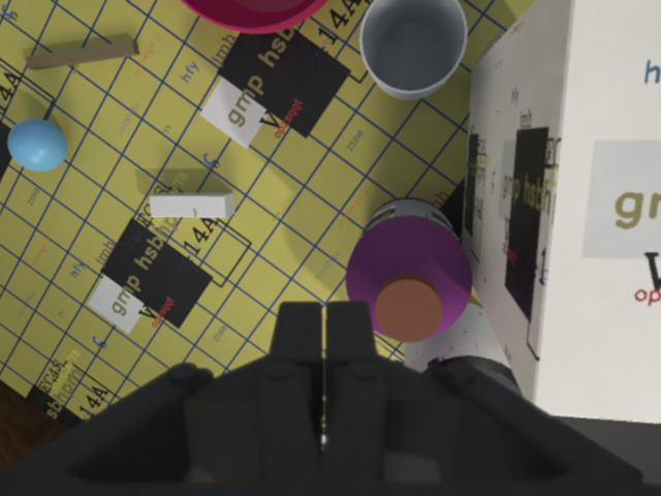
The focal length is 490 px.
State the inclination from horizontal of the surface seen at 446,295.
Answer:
56 deg
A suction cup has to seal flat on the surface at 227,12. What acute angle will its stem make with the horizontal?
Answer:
32 deg
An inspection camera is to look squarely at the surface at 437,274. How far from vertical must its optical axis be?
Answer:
56 deg
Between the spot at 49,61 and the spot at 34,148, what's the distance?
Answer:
7.1 cm
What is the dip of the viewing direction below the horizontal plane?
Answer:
75 deg
